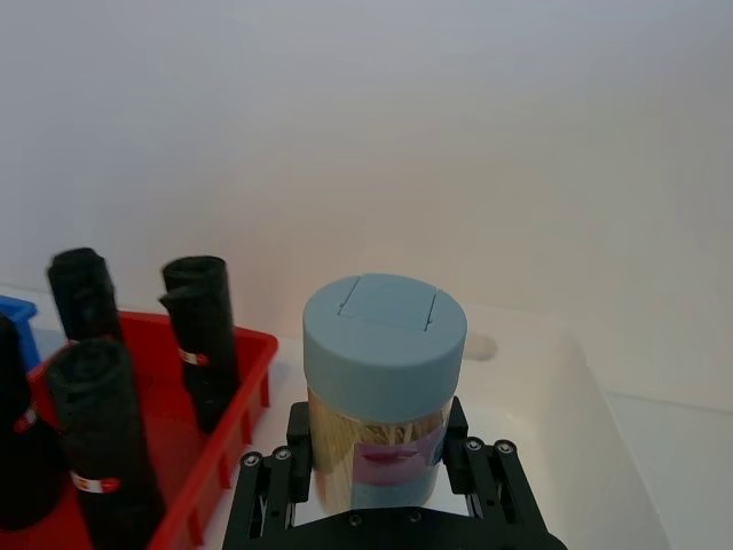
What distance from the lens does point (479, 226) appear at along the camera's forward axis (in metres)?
0.436

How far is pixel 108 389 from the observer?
0.230 metres

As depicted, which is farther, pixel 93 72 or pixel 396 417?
pixel 93 72

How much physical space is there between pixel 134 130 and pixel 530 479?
0.500m

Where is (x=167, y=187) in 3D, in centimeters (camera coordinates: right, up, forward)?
(-21.1, 9.5, 48.1)

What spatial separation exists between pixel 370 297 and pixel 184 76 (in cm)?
39.1

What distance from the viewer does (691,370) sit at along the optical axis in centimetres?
46.3

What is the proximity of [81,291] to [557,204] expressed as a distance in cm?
40.5

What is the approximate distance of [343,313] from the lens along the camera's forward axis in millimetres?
124

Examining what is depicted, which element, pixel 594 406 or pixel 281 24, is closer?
pixel 594 406

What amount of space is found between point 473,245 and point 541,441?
19.1cm

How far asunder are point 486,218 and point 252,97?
24.8cm

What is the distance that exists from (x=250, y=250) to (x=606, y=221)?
35.9 cm

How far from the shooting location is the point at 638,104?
14.33 inches

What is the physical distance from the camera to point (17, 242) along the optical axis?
0.553 meters

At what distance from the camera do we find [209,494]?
322mm

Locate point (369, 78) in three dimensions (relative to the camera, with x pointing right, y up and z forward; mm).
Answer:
(4, 173, 394)

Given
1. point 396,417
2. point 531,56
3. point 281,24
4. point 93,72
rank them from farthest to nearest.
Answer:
point 93,72
point 281,24
point 531,56
point 396,417

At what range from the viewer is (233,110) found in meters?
0.430

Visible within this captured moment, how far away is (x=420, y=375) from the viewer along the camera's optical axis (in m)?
0.108

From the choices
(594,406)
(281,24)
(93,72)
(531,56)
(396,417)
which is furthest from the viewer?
(93,72)

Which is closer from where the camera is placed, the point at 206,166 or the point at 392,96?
the point at 392,96

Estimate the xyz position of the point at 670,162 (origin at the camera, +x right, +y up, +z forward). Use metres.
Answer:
(0.259, 0.096, 0.378)
